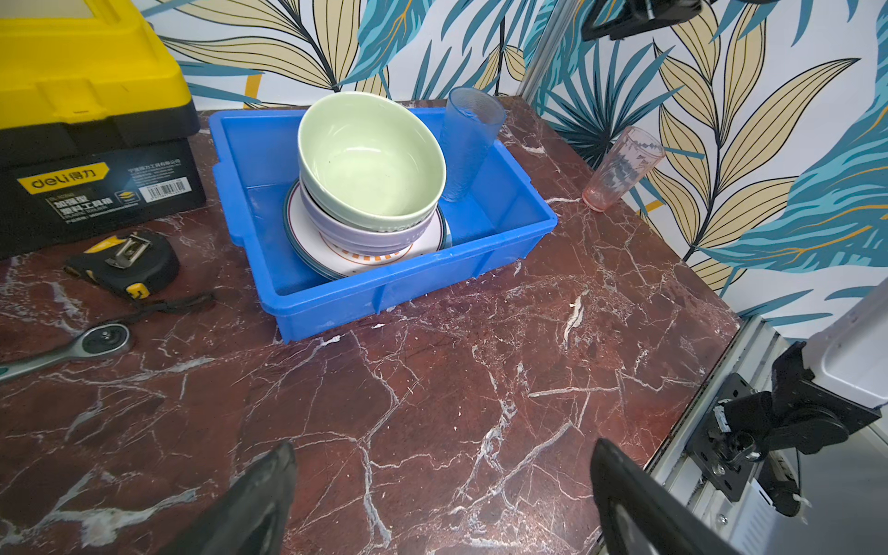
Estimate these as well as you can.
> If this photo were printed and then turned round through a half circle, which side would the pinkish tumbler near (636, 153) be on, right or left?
left
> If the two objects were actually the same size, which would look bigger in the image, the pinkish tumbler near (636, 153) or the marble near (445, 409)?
the marble
